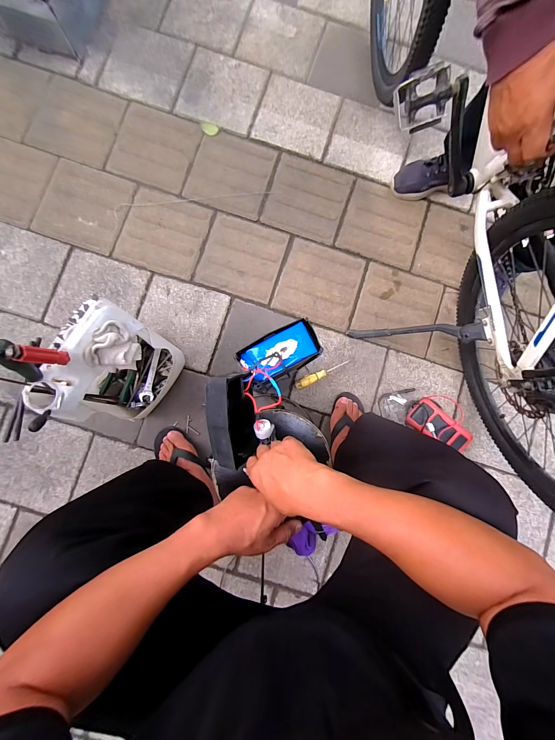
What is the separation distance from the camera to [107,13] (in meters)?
0.896

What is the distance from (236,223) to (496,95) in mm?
677

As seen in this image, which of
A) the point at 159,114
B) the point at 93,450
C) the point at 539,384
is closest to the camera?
the point at 539,384

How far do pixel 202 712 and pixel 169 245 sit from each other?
0.956 metres

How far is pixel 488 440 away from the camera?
2.829 feet

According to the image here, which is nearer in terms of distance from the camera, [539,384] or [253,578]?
[539,384]

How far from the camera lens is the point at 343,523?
0.336 m

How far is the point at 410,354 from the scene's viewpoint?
2.903 feet

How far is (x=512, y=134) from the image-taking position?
34.4 cm

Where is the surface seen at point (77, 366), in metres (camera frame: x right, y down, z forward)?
(-0.350, -0.006, 0.497)

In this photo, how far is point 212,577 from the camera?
77.3 centimetres

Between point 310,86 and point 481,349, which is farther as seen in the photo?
point 310,86

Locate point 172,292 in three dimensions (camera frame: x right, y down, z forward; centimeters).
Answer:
(-31.5, -23.2, 85.3)

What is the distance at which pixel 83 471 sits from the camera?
30.75 inches

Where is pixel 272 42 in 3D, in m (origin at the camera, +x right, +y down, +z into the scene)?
(-0.015, -1.060, 0.919)

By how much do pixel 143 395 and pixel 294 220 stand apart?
69.4 cm

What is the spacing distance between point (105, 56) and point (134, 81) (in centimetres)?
12.5

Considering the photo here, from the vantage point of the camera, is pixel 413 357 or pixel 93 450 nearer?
pixel 93 450

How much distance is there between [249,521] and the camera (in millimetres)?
408

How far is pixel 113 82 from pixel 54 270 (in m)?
0.621

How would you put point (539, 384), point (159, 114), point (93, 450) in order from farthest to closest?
point (159, 114), point (93, 450), point (539, 384)

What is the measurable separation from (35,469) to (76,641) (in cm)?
67.1

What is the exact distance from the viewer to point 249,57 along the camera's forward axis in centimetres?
91.3
